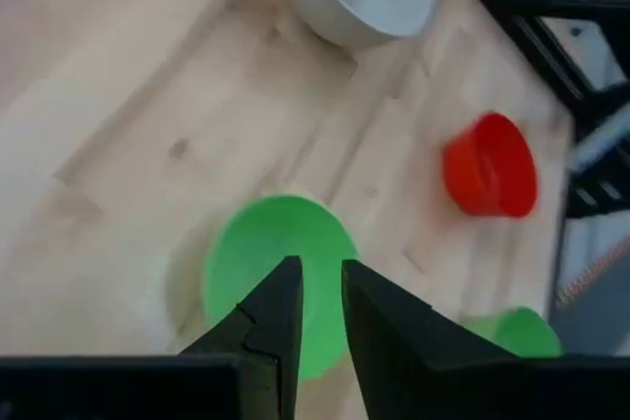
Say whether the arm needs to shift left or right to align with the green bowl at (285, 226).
left
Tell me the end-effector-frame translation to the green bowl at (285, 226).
left: 1.2 cm / down: 6.3 cm / forward: 18.3 cm
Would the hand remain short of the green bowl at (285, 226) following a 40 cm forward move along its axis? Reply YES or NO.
NO
